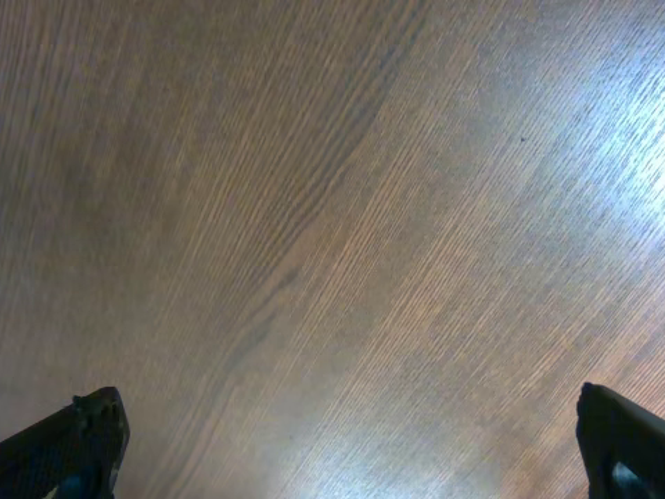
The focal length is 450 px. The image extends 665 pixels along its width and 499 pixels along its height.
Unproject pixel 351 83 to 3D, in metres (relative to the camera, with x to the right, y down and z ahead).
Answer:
(0.011, -0.095, 0.258)

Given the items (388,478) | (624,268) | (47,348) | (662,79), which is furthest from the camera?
(388,478)

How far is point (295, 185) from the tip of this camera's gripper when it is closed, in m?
0.201

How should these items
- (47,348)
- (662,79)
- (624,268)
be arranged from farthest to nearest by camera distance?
(47,348)
(624,268)
(662,79)

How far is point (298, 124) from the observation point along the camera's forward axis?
267mm

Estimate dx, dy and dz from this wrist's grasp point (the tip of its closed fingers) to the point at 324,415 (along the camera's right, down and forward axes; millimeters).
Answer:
(-7, 91, 247)

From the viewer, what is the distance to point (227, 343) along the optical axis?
32.4cm

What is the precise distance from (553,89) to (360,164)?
11.7 cm

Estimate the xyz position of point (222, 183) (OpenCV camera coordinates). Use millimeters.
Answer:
(-69, -41, 283)

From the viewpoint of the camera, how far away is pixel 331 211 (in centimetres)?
28.4

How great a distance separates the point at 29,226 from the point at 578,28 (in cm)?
35.7

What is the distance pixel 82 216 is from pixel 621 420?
1.019 ft

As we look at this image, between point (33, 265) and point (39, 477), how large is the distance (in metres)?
0.286

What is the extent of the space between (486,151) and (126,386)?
306 mm

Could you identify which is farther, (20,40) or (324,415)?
(324,415)

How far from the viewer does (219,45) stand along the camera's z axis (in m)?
0.254

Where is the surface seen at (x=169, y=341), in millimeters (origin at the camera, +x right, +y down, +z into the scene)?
(-117, 66, 326)

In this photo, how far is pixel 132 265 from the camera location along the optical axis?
306 mm

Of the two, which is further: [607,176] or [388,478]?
[388,478]

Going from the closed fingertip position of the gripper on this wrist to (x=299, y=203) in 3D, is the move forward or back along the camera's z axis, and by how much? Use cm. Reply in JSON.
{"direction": "forward", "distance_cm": 18.9}

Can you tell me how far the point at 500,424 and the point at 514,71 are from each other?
0.249 metres

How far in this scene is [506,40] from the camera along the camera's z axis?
0.803ft

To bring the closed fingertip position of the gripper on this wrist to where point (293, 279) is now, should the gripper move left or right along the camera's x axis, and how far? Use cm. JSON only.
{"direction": "left", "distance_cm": 2.8}

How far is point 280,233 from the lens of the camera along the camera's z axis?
0.292 meters

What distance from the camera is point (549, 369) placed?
1.039 feet

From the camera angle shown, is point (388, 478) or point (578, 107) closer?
point (578, 107)

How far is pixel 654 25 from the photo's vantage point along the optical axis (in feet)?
0.779
